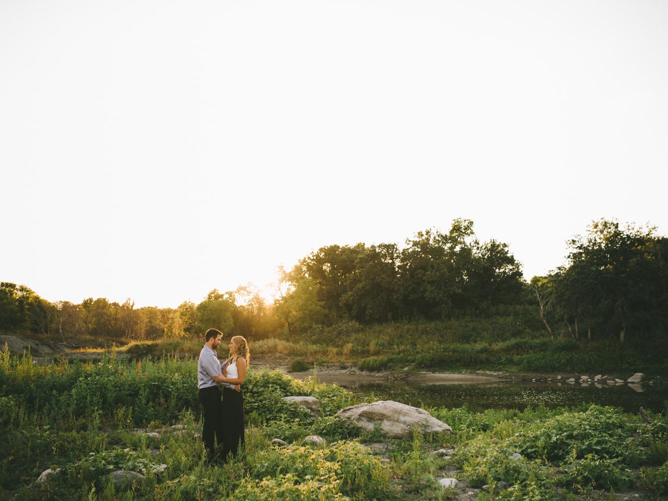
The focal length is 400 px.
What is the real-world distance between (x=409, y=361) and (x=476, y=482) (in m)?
27.4

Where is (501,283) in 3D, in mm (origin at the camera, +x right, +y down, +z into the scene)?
(21693, 4328, 51556)

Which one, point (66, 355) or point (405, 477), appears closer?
point (405, 477)

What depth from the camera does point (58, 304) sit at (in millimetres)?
72101

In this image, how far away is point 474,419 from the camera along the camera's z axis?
11137mm

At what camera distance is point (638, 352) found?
2591cm

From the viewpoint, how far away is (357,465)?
6.07m

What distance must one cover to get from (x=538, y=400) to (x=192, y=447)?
627 inches

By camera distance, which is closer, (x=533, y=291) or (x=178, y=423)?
(x=178, y=423)

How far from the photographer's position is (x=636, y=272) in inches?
1116

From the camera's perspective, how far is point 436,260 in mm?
48082

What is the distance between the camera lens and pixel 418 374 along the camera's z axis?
97.2 feet

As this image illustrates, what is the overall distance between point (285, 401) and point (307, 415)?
0.85m

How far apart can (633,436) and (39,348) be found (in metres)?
54.1

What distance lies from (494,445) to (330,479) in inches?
149

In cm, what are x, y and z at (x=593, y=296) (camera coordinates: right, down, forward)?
(1880, 332, 2871)

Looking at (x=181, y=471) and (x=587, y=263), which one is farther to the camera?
(x=587, y=263)

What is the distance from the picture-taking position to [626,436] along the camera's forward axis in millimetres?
7830

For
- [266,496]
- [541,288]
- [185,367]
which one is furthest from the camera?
[541,288]

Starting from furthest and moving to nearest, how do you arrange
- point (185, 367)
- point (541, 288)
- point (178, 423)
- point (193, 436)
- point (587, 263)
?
point (541, 288), point (587, 263), point (185, 367), point (178, 423), point (193, 436)

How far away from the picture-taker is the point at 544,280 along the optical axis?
36165 millimetres

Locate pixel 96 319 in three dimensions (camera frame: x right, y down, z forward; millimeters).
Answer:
(-44765, 13010, 75507)

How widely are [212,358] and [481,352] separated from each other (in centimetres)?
2871
